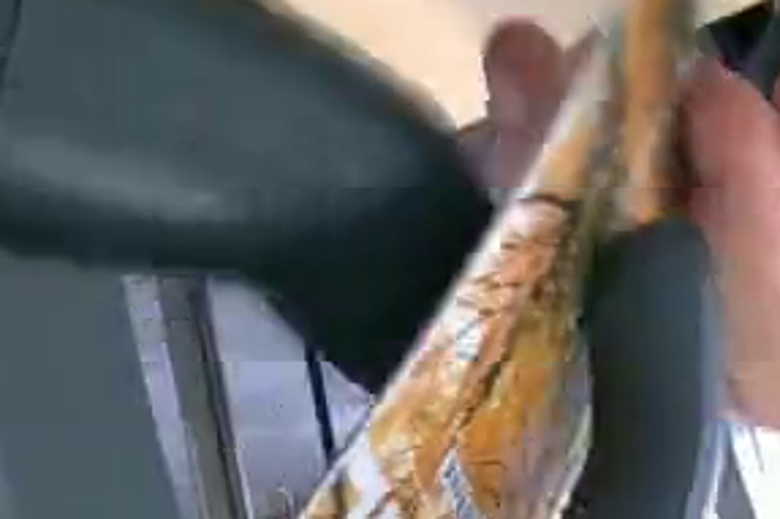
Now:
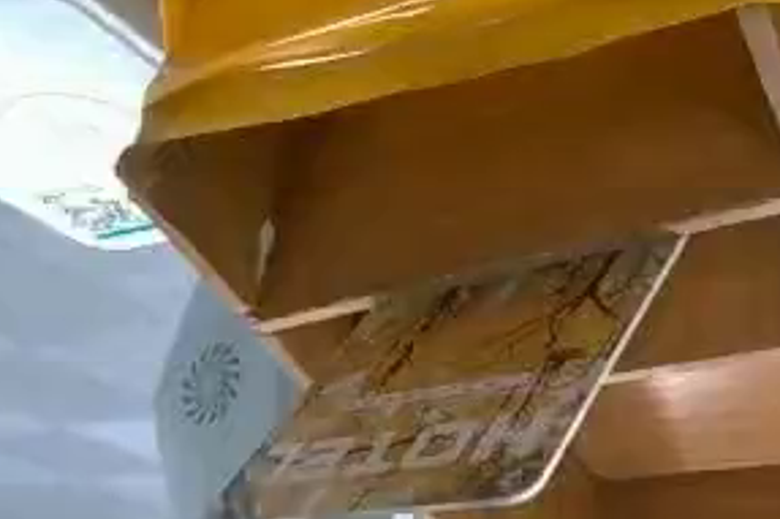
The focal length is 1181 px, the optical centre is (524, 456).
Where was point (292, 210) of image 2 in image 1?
out of view
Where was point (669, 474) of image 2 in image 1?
out of view
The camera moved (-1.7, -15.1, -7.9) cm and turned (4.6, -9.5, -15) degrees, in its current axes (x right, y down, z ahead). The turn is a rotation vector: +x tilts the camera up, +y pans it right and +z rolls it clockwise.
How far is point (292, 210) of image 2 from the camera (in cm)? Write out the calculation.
In image 1: out of view, so can't triangulate
Estimated depth ≈ 19.7 cm
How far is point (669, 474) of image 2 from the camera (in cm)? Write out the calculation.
In image 1: out of view, so can't triangulate
Estimated depth ≈ 27.9 cm
